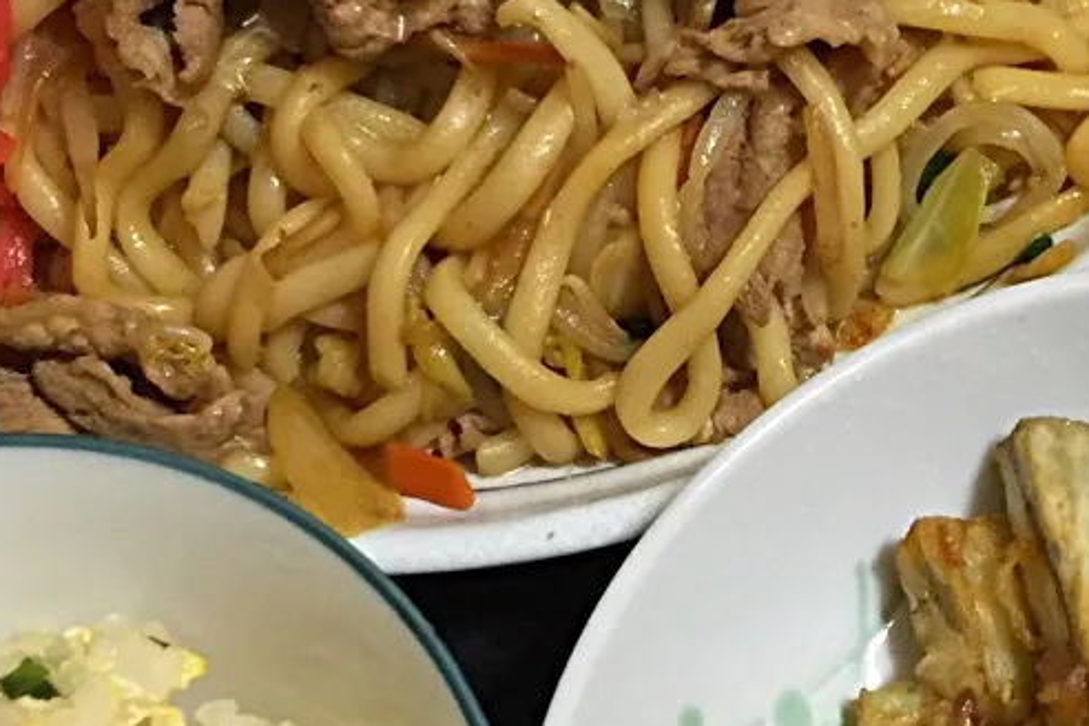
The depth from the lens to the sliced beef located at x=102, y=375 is 40.0 cm.
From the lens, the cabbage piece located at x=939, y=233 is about 41.5 cm away.
